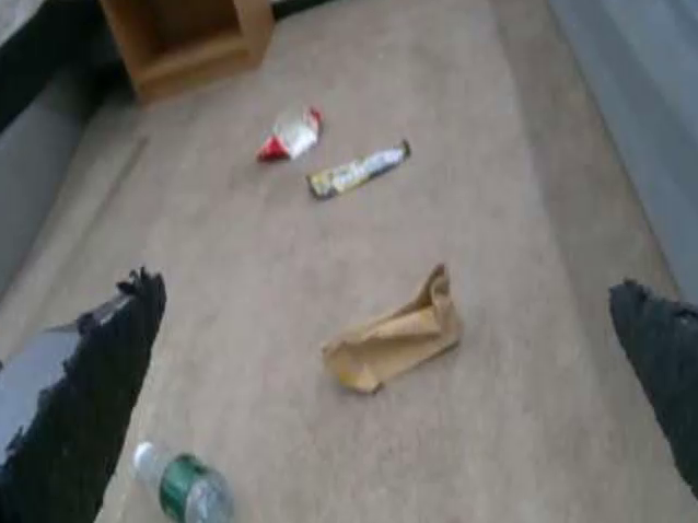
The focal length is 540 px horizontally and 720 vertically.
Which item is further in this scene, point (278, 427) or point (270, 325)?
point (270, 325)

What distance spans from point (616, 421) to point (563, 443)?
0.194 feet

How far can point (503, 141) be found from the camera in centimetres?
98.3

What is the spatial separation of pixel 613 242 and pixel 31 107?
1.377 meters

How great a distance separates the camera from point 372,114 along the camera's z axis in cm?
120.5

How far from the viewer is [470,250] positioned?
0.814 m

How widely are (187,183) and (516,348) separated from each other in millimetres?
849

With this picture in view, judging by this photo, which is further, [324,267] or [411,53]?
[411,53]

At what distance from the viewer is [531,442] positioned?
0.581 metres

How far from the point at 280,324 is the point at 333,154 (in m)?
0.393

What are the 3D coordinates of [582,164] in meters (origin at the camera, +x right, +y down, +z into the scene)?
(0.379, -0.117, 0.875)

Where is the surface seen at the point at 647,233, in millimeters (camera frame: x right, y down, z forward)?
(409, -28, 735)

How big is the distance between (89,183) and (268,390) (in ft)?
3.046

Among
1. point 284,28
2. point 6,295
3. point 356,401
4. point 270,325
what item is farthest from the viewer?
point 284,28

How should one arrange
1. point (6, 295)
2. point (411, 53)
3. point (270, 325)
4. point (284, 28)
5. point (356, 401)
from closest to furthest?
1. point (356, 401)
2. point (270, 325)
3. point (6, 295)
4. point (411, 53)
5. point (284, 28)

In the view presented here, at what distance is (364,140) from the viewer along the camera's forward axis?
3.723ft

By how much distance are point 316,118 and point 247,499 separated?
74.2cm

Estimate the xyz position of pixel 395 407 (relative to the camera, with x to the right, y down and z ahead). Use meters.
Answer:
(0.058, 0.138, 0.663)

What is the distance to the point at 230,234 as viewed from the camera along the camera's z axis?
1044mm

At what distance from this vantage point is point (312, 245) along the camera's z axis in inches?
36.95

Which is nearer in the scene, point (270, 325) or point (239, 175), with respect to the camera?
point (270, 325)

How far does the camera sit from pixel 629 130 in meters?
0.780

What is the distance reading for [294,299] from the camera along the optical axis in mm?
858
